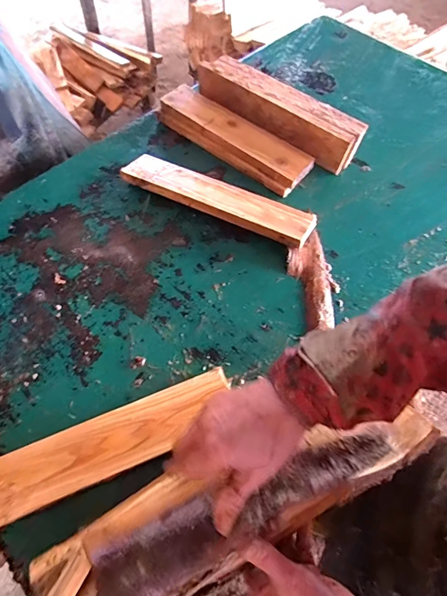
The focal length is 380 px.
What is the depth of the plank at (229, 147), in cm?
75.2
